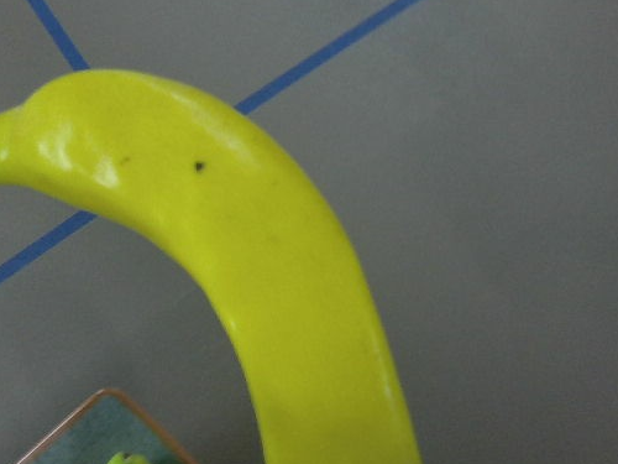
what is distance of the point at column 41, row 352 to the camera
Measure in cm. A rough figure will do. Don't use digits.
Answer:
Thirty-four centimetres
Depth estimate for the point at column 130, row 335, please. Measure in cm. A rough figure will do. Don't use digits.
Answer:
Thirty-three centimetres
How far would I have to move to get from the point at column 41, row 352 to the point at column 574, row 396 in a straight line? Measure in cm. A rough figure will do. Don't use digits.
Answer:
Thirty centimetres
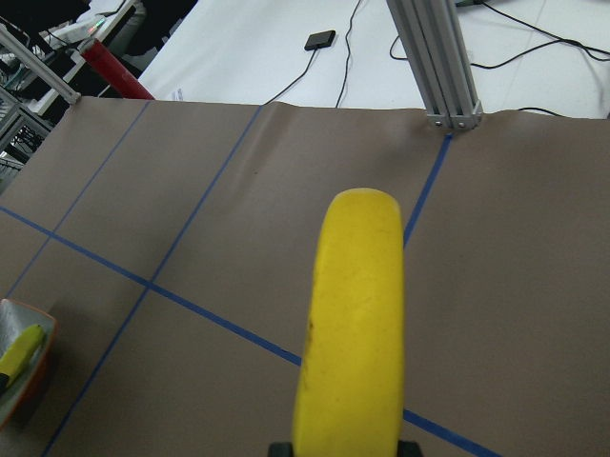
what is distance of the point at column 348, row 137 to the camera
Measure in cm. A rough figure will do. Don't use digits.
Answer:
Seventy centimetres
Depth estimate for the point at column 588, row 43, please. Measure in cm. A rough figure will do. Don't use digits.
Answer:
Sixty-nine centimetres
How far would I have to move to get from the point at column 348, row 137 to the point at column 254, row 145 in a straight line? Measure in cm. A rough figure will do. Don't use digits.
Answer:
Twenty centimetres
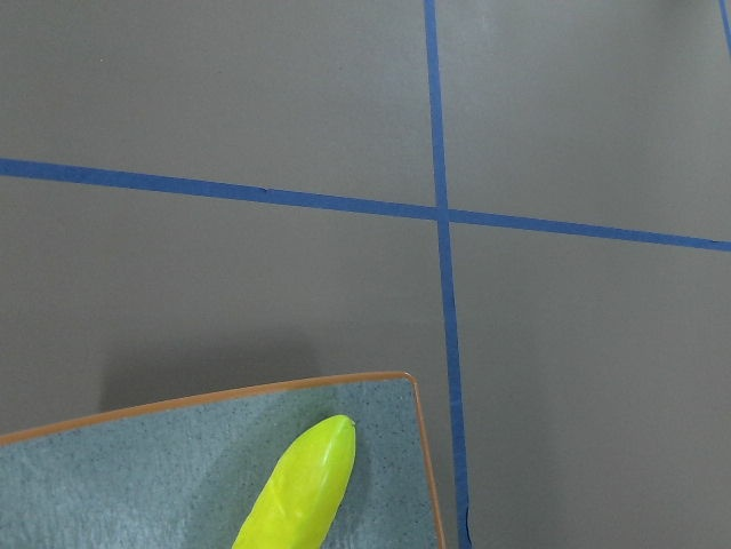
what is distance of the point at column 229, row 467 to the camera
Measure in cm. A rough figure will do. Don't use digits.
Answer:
Twenty-six centimetres
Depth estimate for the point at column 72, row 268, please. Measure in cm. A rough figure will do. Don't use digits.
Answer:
Thirty centimetres
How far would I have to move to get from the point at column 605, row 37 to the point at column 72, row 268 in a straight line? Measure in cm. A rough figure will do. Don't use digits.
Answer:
Fifty-one centimetres
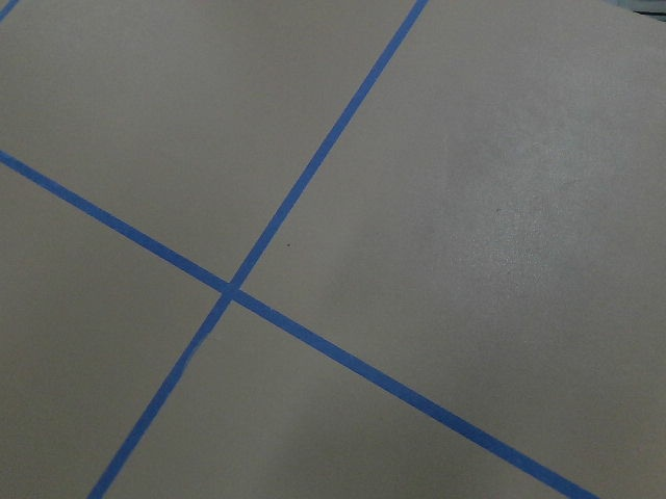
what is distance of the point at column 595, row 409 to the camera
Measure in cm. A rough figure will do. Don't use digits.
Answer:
Thirty-four centimetres
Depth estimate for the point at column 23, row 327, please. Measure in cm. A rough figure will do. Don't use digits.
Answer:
Forty centimetres
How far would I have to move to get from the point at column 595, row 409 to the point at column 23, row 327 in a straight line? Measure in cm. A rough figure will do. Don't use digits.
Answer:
Forty-five centimetres
